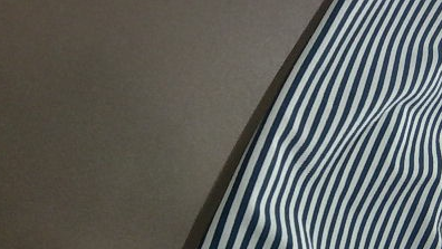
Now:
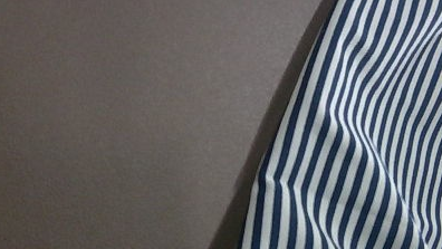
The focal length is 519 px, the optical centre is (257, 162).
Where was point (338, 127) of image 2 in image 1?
[267, 219]
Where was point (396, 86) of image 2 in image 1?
[330, 174]
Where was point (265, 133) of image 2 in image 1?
[200, 224]
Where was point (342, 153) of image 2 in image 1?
[268, 243]
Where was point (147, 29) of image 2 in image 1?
[92, 136]
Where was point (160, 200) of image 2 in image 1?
out of view
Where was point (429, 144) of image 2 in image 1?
[359, 226]
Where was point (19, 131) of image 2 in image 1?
out of view
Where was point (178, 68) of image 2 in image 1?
[119, 170]
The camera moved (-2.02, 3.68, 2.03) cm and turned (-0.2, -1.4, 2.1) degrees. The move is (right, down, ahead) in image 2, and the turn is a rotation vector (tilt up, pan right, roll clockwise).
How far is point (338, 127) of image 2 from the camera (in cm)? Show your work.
Same point in image 1: (267, 219)
Lens distortion: small
Without the rotation = (267, 219) rotated by (0.2, 1.4, -2.1) degrees = (282, 217)
Shift in y = 217 − 127 = 90 px
Pixels from centre = 217 − 162 = 55 px
Depth = (focal length × move down − pixels from centre × move ahead) ÷ shift = (519 × 3.68 − 55 × 2.03) ÷ 90 = (1909.92 − 111.65) ÷ 90 = 1798.27 ÷ 90 = 20.0 cm
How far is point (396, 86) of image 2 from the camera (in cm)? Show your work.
Same point in image 1: (330, 174)
Lens distortion: small
Without the rotation = (330, 174) rotated by (0.2, 1.4, -2.1) degrees = (343, 169)
Shift in y = 169 − 86 = 83 px
Pixels from centre = 169 − 162 = 7 px
Depth = (focal length × move down − pixels from centre × move ahead) ÷ shift = (519 × 3.68 − 7 × 2.03) ÷ 83 = (1909.92 − 14.21) ÷ 83 = 1895.71 ÷ 83 = 22.8 cm
